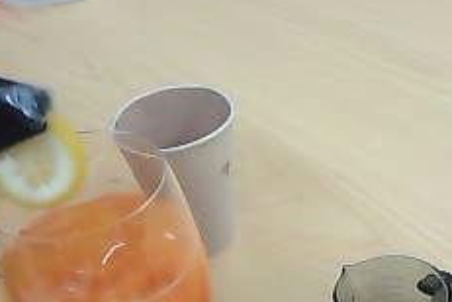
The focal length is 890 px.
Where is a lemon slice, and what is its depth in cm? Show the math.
Pixel: (36, 173)
Endpoints: (13, 146), (48, 205)
Size in pixels = √((48 - 13)² + (205 - 146)²) = 69 px
Physical size ≈ 2.4 cm
Depth = focal length × physical size / size in pixels = 890 × 2.4 / 69 = 31.0 cm
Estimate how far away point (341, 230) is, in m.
0.581
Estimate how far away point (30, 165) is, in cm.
31.9
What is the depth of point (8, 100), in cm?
30.3
